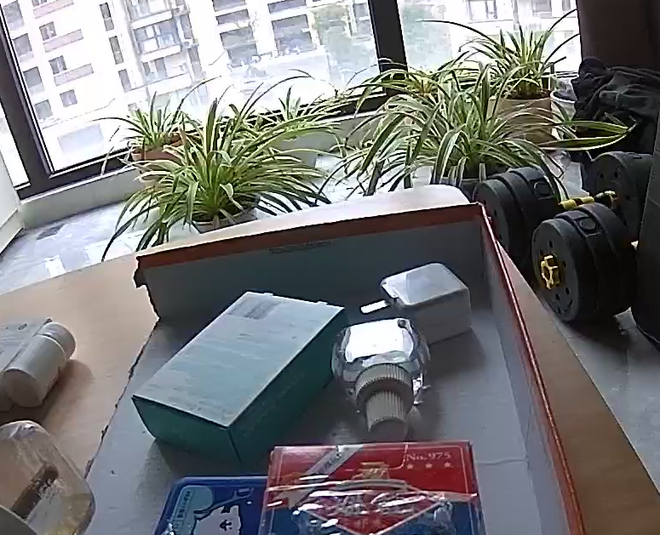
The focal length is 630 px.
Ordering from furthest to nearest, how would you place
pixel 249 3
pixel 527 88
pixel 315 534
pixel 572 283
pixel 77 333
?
pixel 249 3 > pixel 527 88 > pixel 572 283 > pixel 77 333 > pixel 315 534

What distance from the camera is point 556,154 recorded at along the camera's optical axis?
1.241m

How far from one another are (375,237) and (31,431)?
24.2 cm

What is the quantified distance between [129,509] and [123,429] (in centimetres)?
6.4

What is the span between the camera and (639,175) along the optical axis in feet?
3.442

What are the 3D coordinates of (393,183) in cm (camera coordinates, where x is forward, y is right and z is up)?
(121.3, 11.9, 16.4)

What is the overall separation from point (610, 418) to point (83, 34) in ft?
6.459

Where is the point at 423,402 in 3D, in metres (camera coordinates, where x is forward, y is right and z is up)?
(0.297, 0.045, -0.064)

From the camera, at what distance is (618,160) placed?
3.518 ft

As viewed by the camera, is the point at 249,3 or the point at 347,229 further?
the point at 249,3

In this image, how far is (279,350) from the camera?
306mm

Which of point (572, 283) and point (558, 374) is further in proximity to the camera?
point (572, 283)

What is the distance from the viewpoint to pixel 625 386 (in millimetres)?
805

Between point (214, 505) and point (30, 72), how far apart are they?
2.025 meters

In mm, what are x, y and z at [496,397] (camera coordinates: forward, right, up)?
(291, 79, -61)

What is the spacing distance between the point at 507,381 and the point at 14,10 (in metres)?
2.041

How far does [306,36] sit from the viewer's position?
1.851 metres

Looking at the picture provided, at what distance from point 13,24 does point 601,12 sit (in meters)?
1.722

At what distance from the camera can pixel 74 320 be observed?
0.468m

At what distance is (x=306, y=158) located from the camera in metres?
1.648

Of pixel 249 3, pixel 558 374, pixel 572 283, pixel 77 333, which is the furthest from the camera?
pixel 249 3

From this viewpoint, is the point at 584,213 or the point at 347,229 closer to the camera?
the point at 347,229

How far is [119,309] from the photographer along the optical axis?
0.462 meters
